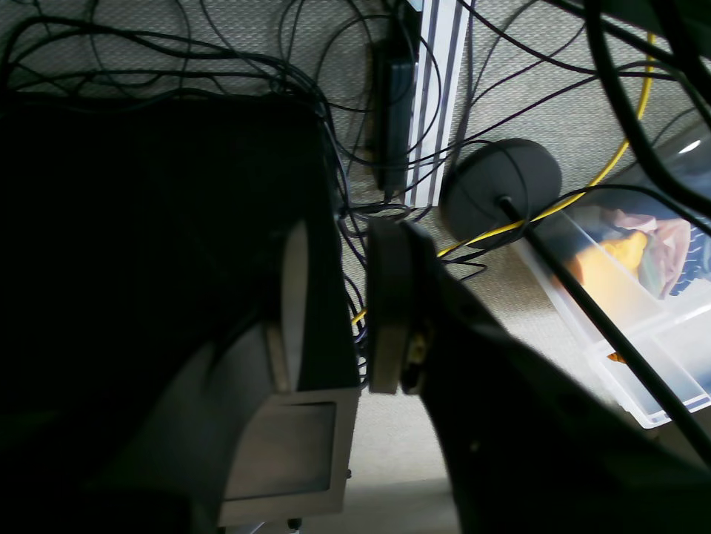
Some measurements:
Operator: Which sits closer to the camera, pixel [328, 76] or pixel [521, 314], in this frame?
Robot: Of the two, pixel [328, 76] and pixel [521, 314], the one nearest the camera is pixel [328, 76].
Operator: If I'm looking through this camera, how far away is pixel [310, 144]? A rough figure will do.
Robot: Pixel [310, 144] has a depth from the camera of 18 inches.
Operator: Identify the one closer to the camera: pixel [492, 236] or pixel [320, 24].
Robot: Comparing pixel [492, 236] with pixel [320, 24], the nearer to the camera is pixel [320, 24].
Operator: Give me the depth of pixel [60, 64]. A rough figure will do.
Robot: The scene depth at pixel [60, 64] is 21 inches.
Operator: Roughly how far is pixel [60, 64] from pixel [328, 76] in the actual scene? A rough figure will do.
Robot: The direct distance between pixel [60, 64] and pixel [328, 76] works out to 14 inches.
